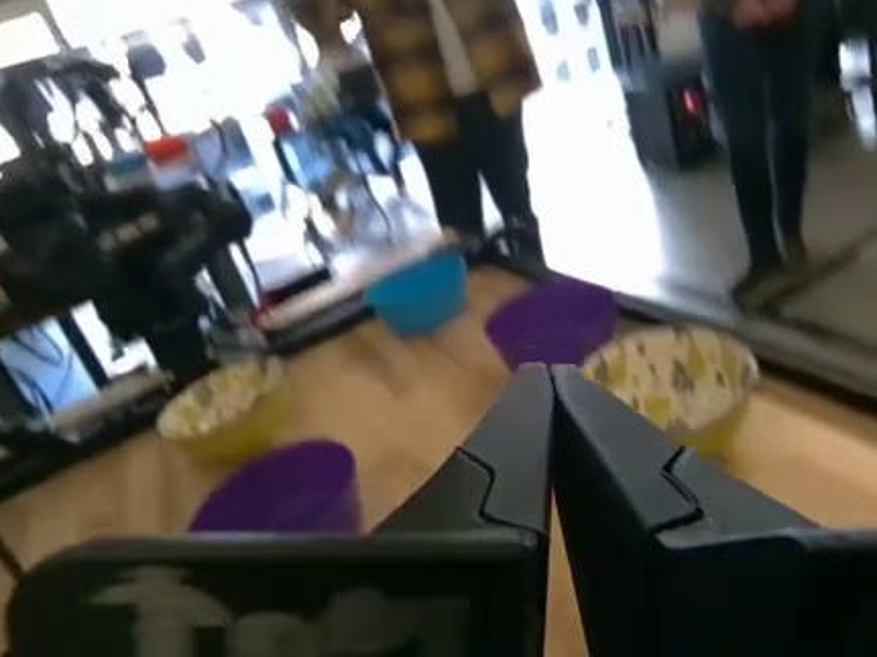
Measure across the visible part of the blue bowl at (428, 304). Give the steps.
Physical span ≈ 9.9 cm
Opposite edges: (382, 318), (464, 277)
Apparent span = sqrt((464 - 382)^2 + (318 - 277)^2) = 92 px
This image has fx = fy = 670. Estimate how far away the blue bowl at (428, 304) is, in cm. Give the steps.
Depth = focal length * physical span / apparent span = 670 * 9.9 / 92 = 72.1 cm
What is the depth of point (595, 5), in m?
3.955
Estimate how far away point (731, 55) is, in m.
2.202
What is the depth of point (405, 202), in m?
3.829
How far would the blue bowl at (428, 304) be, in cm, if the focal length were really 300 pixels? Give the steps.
Depth = focal length * physical span / apparent span = 300 * 9.9 / 92 = 32.3 cm
